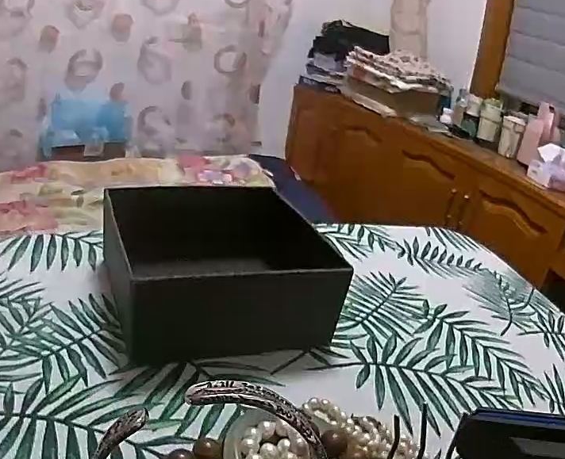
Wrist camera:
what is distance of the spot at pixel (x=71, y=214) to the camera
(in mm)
The spot at pixel (x=71, y=214) sits about 1099 millimeters away.

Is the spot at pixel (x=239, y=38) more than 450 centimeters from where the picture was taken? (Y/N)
N

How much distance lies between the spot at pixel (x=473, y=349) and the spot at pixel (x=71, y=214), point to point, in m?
About 1.004 meters, straight-line.

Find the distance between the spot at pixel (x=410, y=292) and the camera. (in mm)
It's roughly 397 millimeters from the lens.

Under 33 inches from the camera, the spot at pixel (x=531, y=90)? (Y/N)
N

